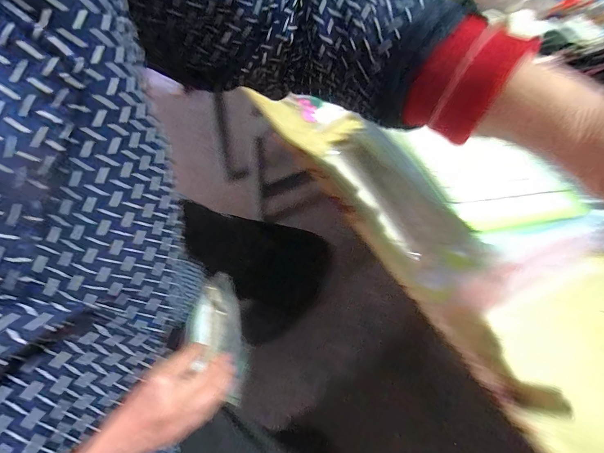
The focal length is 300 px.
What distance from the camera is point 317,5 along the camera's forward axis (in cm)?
22.1

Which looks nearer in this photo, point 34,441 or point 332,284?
point 34,441

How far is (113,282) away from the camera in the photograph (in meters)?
0.181

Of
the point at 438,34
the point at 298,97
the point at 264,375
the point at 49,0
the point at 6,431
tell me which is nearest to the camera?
the point at 49,0

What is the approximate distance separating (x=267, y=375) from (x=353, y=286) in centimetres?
39.0

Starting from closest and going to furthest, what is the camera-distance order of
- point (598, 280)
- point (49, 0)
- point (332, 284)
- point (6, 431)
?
point (49, 0), point (6, 431), point (598, 280), point (332, 284)

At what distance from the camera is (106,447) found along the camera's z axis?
26.2cm

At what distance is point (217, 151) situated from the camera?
1069mm

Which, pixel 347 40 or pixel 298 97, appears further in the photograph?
pixel 298 97

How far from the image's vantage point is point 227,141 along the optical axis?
104.8cm

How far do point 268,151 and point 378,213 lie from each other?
75.8 cm

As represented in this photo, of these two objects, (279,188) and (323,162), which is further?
(279,188)

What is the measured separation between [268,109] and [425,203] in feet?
0.854

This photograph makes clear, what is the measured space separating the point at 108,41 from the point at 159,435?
1.031ft

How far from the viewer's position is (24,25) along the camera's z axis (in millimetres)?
125

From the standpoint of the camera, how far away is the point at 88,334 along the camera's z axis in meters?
0.183

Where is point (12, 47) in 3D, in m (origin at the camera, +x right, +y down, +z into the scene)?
(-0.120, -0.075, 0.126)

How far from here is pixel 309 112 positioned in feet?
1.443

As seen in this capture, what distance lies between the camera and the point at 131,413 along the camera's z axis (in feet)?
0.887

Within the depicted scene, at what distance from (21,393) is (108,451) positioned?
0.487 ft

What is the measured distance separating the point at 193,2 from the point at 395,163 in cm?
23.0

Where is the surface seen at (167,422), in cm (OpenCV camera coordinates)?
(-12.5, 18.2, 28.1)

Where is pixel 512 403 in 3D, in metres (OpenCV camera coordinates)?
(0.169, 0.142, 0.243)
